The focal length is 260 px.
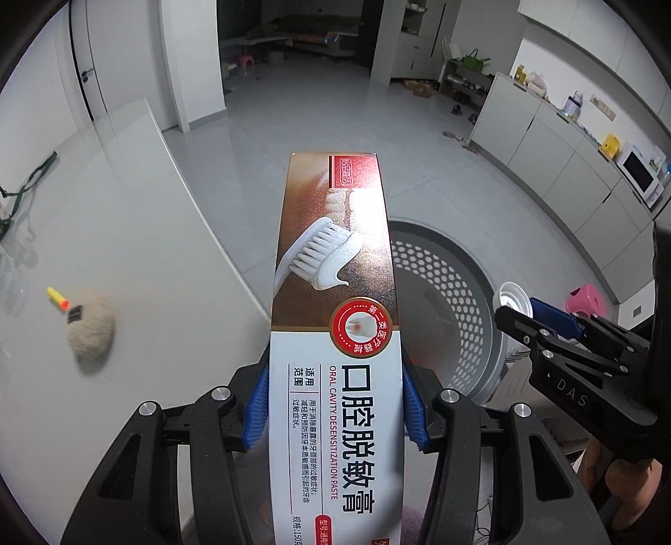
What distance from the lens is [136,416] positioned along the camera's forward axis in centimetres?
5.5

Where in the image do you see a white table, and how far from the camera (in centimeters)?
(139, 235), 25.2 centimeters

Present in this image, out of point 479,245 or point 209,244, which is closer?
point 209,244

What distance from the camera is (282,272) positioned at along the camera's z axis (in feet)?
0.35

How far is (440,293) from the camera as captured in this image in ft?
1.24

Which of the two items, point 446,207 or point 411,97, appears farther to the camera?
point 411,97

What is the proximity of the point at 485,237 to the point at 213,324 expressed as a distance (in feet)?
5.06

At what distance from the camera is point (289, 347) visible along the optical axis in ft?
0.31

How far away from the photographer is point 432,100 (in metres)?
2.58

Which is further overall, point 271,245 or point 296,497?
point 271,245

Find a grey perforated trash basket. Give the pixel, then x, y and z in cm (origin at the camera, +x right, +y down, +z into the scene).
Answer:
(453, 294), at (17.7, 2.0, 35.7)

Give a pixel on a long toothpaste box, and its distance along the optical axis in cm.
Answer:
(336,319), 10.0 cm

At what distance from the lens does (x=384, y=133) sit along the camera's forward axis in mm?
1844

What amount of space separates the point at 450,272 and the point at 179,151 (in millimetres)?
2082

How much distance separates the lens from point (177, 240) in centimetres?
25.4

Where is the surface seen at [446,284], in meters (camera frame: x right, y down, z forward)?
(0.167, 0.007, 0.363)

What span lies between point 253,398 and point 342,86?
11.065 feet

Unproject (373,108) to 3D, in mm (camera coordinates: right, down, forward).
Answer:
(375, -1703, 2123)

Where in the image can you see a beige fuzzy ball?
[90,331]

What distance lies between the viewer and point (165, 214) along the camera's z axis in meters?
0.27

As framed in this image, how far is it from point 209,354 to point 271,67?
4427 millimetres

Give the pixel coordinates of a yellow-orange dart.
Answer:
(58, 299)
